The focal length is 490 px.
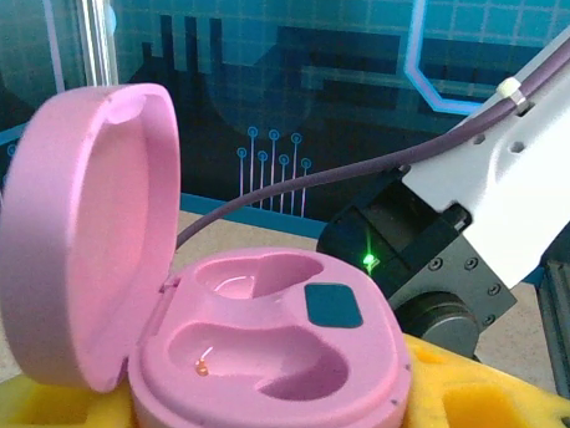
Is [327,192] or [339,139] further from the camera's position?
[327,192]

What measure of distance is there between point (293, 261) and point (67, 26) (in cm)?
76.9

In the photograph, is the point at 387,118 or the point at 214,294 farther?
the point at 387,118

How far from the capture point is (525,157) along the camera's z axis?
0.20m

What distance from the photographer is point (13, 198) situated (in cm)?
4.6

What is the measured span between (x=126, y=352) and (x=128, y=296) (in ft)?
0.06

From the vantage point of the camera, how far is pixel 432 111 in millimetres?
661

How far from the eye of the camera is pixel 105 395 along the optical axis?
63 mm

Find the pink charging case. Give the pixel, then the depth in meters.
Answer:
(276, 386), 0.067 meters

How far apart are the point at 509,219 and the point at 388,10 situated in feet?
1.62

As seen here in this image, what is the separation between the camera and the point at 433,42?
62.2cm

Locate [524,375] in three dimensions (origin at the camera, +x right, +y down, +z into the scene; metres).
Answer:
(0.248, 0.166, 0.520)

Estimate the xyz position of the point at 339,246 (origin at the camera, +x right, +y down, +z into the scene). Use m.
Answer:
(0.026, 0.016, 0.241)

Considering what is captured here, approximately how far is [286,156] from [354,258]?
549mm

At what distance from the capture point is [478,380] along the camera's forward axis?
2.71 inches

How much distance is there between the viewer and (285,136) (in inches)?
29.54

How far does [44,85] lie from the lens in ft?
2.31

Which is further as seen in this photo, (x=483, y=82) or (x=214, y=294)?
(x=483, y=82)
